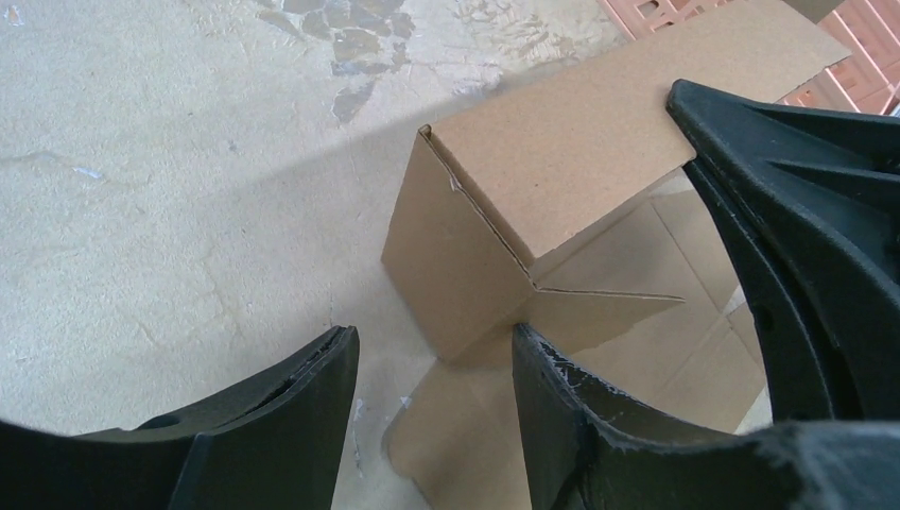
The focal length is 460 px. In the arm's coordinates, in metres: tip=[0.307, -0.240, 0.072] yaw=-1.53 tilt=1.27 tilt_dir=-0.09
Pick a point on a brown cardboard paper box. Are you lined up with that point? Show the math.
Brown cardboard paper box: pixel (551, 234)
Spot straight below the gripper: (384, 367)
Gap right in the image ≈ 0.015 m
Gap up in the image ≈ 0.017 m
Image right, in the arm's axes = (cos(yaw), sin(yaw)) = (cos(-1.53), sin(-1.53)) = (0.041, -0.999)
Image up, in the arm's axes = (-sin(yaw), cos(yaw)) = (0.999, 0.041)
Move = gap right × image right + gap up × image up = 0.015 × (0.041, -0.999) + 0.017 × (0.999, 0.041) = (0.018, -0.014) m
New position = tip + move = (0.307, -0.240) + (0.018, -0.014) = (0.325, -0.254) m
Length of the move = √(0.018² + (-0.014)²) = 0.023 m
Lined up (within 0.02 m)? 0.023 ≥ 0.02, so no
